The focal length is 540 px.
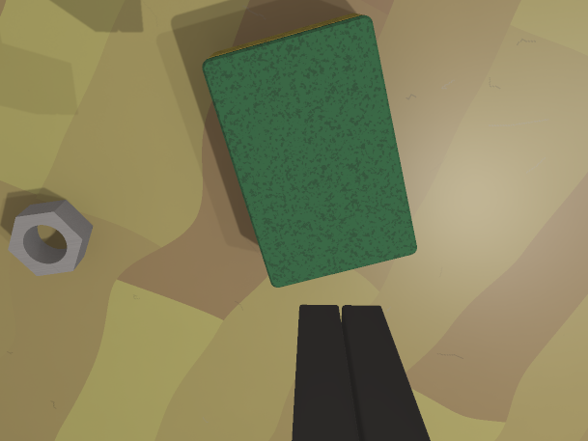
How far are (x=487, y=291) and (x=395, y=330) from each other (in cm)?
5.5

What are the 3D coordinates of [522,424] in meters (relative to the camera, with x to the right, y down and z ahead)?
(0.142, 0.126, 0.338)

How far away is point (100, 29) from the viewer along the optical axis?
0.243m

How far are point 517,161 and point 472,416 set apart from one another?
0.531 feet

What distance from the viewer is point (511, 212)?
283 mm

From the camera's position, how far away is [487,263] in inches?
11.59

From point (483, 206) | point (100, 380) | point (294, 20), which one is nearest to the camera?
point (294, 20)

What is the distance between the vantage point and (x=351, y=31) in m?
0.214

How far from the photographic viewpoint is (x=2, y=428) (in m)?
0.327

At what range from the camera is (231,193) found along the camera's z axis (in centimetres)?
27.5

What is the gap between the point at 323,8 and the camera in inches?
9.55

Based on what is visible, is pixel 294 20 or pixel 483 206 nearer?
pixel 294 20

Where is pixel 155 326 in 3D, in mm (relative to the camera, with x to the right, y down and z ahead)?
(-77, 59, 303)

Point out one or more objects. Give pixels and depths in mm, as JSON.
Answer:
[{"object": "sponge", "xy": [314, 149], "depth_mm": 232}, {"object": "nut", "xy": [40, 251], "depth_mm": 274}]

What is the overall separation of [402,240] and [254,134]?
83 millimetres

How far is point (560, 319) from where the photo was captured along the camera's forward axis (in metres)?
0.310

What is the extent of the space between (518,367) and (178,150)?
0.759ft

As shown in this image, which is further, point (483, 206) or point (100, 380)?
point (100, 380)
